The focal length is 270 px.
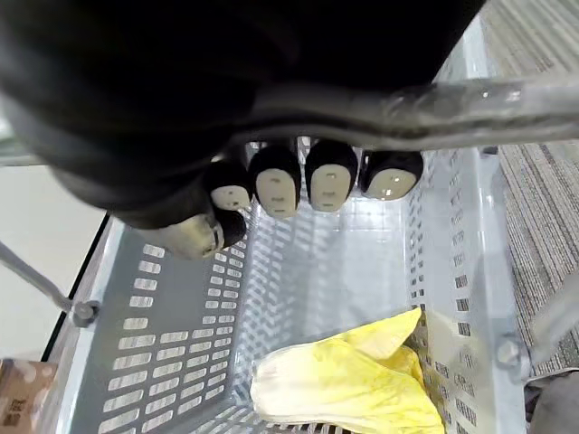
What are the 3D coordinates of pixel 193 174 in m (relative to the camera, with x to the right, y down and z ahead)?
(-0.021, -0.013, 0.065)

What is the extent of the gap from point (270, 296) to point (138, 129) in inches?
12.36

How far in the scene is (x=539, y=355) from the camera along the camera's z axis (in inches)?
4.17

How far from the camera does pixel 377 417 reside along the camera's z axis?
0.759ft

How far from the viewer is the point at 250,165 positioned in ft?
0.286

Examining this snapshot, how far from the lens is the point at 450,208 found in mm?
202

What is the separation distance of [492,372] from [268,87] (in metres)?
0.141

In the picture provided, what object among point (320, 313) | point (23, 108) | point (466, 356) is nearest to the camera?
point (23, 108)

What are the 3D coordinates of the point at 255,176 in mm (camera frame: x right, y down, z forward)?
(-8, -16, 86)

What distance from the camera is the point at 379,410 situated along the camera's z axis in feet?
0.763

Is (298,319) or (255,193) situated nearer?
(255,193)

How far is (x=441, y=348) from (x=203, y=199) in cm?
21.4

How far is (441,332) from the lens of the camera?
0.672 ft

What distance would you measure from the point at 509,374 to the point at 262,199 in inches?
4.71

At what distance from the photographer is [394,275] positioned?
0.996 feet

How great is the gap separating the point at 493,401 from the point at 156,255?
0.662ft

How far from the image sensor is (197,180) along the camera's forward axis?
7.0 cm

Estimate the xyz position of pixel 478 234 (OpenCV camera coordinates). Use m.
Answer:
(0.110, 0.004, 0.153)

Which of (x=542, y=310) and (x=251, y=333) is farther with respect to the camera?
(x=251, y=333)

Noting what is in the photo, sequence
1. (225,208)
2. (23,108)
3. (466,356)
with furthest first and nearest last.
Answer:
1. (466,356)
2. (225,208)
3. (23,108)

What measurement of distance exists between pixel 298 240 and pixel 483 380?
10.00 inches

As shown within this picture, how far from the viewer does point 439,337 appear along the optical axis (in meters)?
0.210
